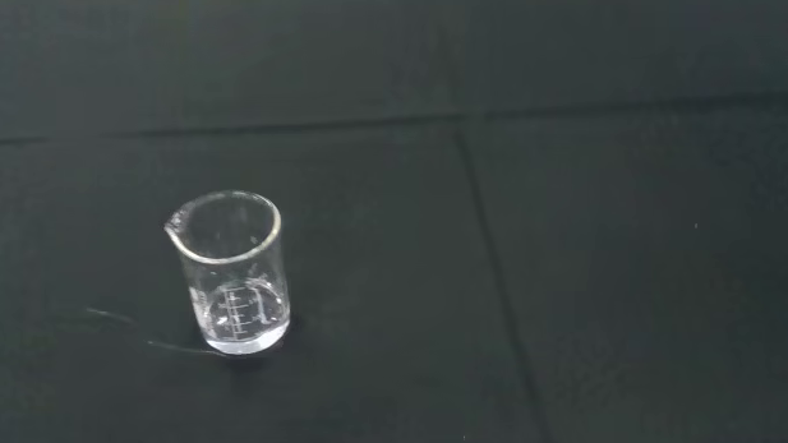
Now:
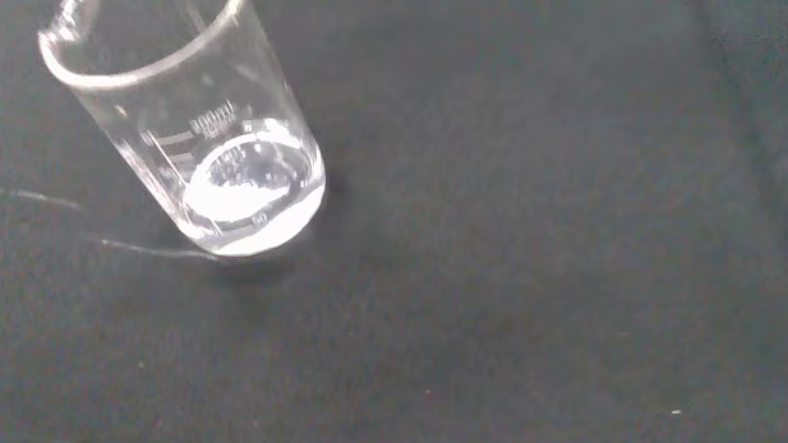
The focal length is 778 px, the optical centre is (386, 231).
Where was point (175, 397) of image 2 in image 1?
[204, 427]
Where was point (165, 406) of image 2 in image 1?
[198, 431]
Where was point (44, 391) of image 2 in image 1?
[122, 419]
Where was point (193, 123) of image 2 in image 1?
[245, 283]
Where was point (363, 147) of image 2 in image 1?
[309, 302]
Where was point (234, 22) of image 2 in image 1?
[272, 238]
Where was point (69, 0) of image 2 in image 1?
[178, 210]
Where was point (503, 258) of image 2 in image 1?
[383, 369]
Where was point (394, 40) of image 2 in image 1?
[327, 243]
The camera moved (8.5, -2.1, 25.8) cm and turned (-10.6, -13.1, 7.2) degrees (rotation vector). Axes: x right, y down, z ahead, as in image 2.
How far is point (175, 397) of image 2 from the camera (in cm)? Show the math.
Same point in image 1: (204, 427)
Lens distortion: small
Corrected for the turn = (204, 427) rotated by (10.6, 13.1, -7.2) degrees = (403, 285)
Shift in x = 403 - 175 = 228 px
Pixels from centre = 403 - 386 = 17 px
Depth = (focal length · move right - pixels from centre · move ahead) / shift = (778 · 8.5 - 17 · 25.8) / 228 = (6613 - 438.6) / 228 = 6174.4 / 228 = 27.1 cm
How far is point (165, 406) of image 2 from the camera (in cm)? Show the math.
Same point in image 1: (198, 431)
Lens distortion: small
Corrected for the turn = (198, 431) rotated by (10.6, 13.1, -7.2) degrees = (398, 289)
Shift in x = 398 - 165 = 233 px
Pixels from centre = 398 - 386 = 12 px
Depth = (focal length · move right - pixels from centre · move ahead) / shift = (778 · 8.5 - 12 · 25.8) / 233 = (6613 - 309.6) / 233 = 6303.4 / 233 = 27.1 cm
